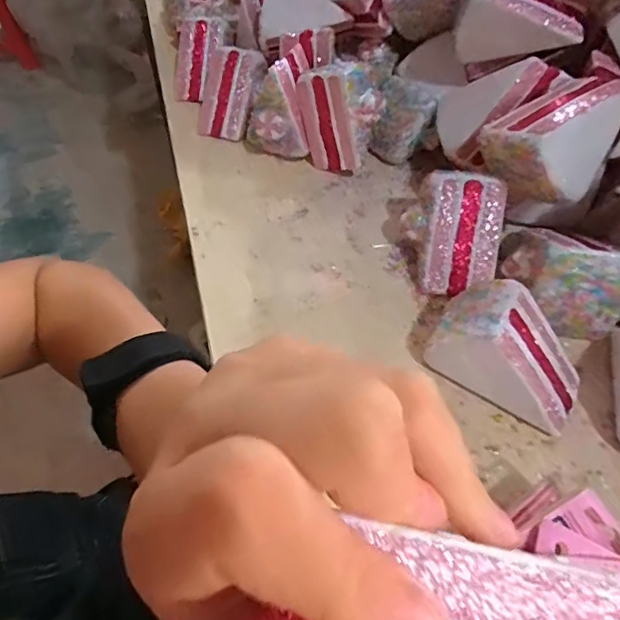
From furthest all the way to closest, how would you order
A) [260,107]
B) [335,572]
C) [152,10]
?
[152,10] → [260,107] → [335,572]

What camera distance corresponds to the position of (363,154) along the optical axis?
41.8 cm

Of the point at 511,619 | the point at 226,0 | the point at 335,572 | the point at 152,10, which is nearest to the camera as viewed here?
the point at 335,572

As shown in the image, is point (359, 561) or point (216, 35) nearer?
point (359, 561)

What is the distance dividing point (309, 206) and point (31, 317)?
243 mm

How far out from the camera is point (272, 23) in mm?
415

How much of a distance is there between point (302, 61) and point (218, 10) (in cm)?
18.5

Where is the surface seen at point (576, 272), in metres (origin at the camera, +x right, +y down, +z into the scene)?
(0.162, -0.026, 0.330)

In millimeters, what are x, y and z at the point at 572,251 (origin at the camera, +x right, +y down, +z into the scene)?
(159, -40, 326)

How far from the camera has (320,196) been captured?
42.7 centimetres

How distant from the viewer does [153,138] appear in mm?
1621

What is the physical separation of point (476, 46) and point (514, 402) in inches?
10.78

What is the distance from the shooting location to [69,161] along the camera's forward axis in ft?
4.86

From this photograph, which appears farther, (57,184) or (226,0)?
(57,184)

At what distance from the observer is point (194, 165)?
1.442ft

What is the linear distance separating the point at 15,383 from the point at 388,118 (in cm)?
100.7

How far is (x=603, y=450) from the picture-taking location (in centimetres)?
32.8

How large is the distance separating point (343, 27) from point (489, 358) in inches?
12.56

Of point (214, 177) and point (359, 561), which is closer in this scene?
point (359, 561)

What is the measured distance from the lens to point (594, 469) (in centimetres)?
32.4

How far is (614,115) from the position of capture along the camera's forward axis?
321mm

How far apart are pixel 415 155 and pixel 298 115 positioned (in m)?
0.11

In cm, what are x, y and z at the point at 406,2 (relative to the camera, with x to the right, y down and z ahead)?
(8.1, -26.1, 39.5)
